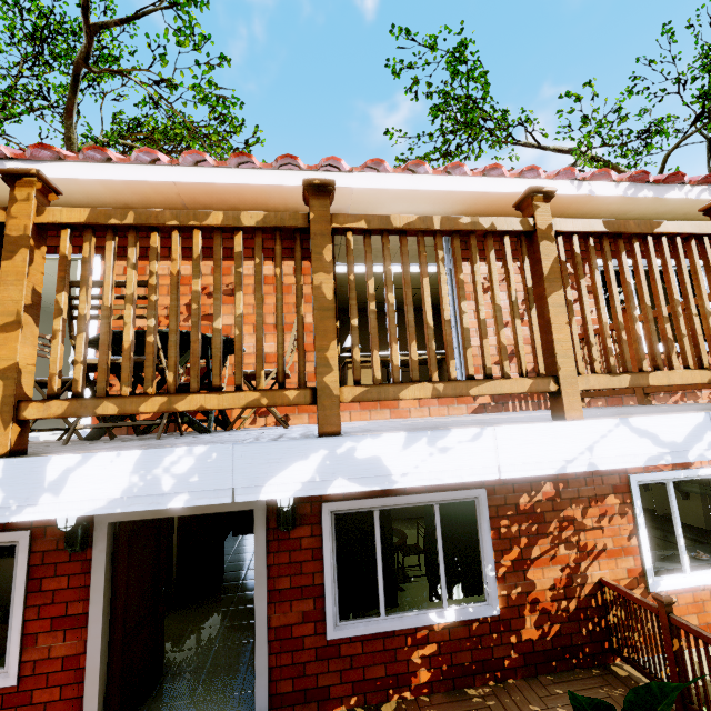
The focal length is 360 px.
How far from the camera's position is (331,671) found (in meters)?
3.83

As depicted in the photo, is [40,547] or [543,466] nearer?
[543,466]

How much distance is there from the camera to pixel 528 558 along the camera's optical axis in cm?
431

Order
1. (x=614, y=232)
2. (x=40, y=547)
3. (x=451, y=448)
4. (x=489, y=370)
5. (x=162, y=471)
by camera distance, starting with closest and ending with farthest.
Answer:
(x=162, y=471) < (x=451, y=448) < (x=489, y=370) < (x=614, y=232) < (x=40, y=547)

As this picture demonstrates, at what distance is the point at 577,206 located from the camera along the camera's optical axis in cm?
484

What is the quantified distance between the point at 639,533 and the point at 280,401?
5433 millimetres

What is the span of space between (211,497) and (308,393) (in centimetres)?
49

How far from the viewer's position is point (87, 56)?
400 inches

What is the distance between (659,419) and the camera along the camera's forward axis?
1.52m

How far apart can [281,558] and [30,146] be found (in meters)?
5.09

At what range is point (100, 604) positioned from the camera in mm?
3623

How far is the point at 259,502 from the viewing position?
398cm

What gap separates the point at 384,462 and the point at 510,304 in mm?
919

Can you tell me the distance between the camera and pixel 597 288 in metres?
1.69

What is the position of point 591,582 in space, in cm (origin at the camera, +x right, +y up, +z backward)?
(290, -279, -436)

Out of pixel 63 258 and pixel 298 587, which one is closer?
pixel 63 258

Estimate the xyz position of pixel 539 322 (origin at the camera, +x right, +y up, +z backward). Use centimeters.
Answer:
(86, 15, -167)

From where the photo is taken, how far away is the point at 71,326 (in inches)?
81.3

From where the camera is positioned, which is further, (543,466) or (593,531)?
(593,531)

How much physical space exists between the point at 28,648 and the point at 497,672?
4929mm

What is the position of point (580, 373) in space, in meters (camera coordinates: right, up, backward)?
(1.01, -0.08, -1.60)

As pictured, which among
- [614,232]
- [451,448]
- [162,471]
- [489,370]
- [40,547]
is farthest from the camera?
[40,547]

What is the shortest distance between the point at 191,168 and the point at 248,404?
370 centimetres
